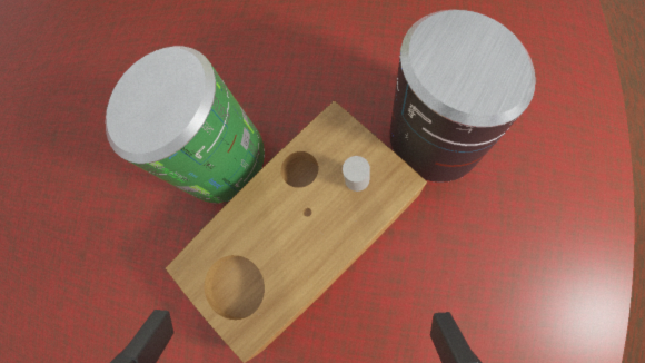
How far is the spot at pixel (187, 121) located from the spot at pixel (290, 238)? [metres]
0.10
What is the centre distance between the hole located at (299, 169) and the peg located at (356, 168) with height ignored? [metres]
0.04
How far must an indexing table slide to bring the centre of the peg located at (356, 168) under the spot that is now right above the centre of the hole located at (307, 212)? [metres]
0.04
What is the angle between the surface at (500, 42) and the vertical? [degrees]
90
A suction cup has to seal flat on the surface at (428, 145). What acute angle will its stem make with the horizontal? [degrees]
0
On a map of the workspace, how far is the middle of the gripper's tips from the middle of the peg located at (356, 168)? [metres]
0.08
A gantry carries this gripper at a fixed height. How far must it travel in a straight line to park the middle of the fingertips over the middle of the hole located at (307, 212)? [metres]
0.06
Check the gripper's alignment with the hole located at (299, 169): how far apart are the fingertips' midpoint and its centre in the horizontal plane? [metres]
0.09
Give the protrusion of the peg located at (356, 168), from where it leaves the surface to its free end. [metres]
0.02
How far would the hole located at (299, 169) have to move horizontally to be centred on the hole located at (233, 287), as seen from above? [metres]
0.09
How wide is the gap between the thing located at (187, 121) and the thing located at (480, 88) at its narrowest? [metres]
0.10
